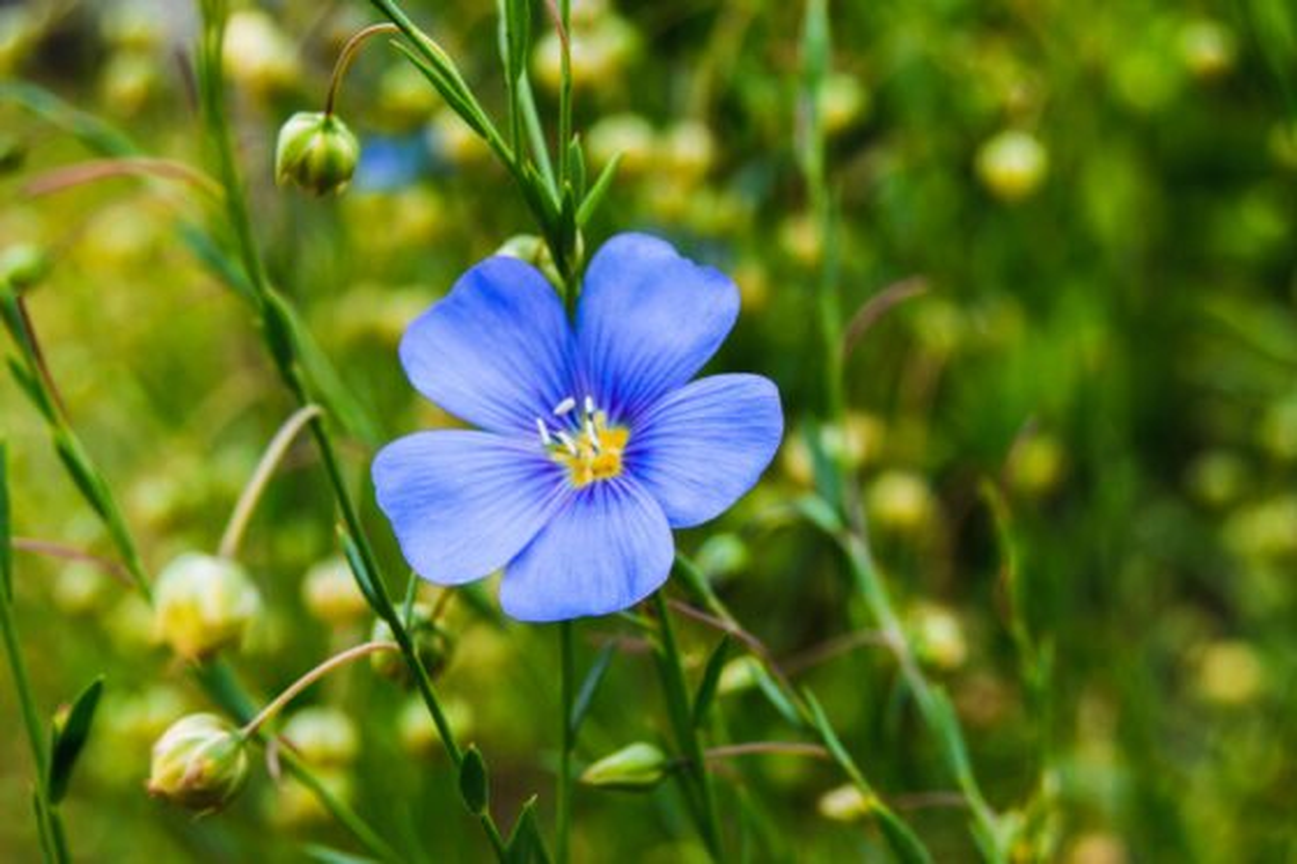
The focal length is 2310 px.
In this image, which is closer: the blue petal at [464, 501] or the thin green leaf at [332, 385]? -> the blue petal
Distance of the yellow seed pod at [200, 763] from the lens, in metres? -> 0.160 metres
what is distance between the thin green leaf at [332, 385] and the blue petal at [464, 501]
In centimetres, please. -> 3.3 centimetres
